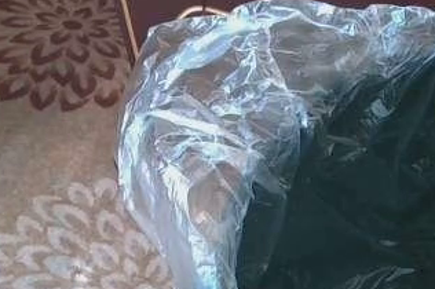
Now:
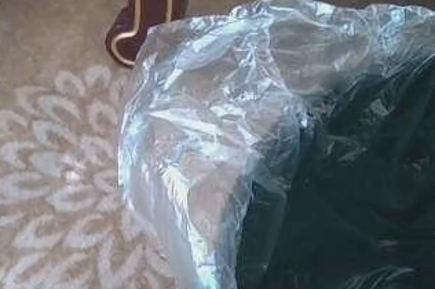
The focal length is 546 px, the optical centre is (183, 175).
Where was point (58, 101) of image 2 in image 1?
[70, 209]
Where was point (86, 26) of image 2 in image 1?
[96, 143]
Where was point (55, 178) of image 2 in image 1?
[66, 280]
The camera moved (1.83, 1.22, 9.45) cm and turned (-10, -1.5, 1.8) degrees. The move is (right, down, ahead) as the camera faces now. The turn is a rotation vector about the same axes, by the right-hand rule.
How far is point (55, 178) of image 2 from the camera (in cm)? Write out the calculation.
Match in image 1: (66, 280)
Lens distortion: small
Corrected for the turn = (66, 280) rotated by (10, 1.5, -1.8) degrees = (85, 186)
Disparity in x = 85 - 55 = 30 px
Pixels from centre = 85 - 183 = -98 px
Depth = (focal length * move right - pixels from centre * move ahead) / disparity = (546 * 1.83 - (-98) * 9.45) / 30 = (999.18 - (-926.1)) / 30 = 1925.28 / 30 = 64.2 cm
